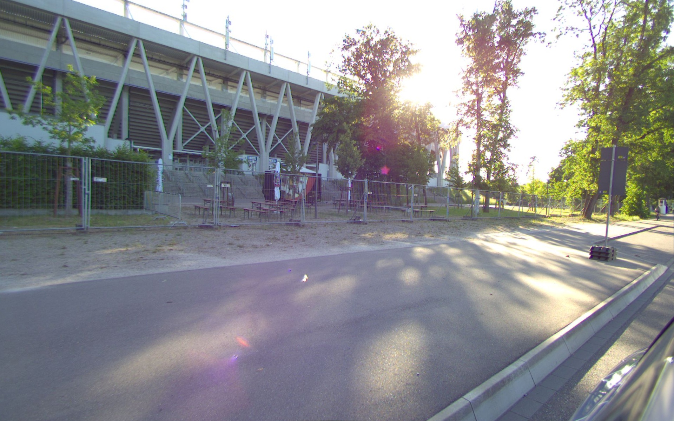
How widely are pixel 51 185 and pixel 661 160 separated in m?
59.9

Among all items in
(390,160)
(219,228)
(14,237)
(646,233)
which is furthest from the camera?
(390,160)

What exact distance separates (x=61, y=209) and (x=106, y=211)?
1.48 meters

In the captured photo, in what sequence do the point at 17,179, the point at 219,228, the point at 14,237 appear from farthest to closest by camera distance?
1. the point at 17,179
2. the point at 219,228
3. the point at 14,237

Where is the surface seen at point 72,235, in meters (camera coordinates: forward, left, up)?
(8.83, 6.57, -0.70)

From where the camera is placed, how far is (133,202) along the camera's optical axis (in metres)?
15.3

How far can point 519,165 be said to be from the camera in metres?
30.0

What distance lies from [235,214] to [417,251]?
443 inches

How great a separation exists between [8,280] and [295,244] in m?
5.52

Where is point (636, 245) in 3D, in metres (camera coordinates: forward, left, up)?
(13.68, -11.95, -1.47)

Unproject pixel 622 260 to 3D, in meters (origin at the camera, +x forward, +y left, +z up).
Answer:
(8.85, -7.36, -1.32)

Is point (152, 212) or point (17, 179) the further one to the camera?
point (152, 212)

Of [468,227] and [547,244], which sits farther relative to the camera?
[468,227]

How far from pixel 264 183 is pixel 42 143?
59.9 feet

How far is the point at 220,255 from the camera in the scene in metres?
7.30

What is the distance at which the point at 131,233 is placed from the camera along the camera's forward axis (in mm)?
9620

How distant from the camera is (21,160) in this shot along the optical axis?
1287cm

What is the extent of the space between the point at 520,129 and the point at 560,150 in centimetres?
5233

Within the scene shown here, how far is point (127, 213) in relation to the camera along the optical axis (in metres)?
14.8

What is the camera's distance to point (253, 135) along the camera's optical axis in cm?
7258

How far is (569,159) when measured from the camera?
75.9 m

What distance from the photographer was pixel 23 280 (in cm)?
482
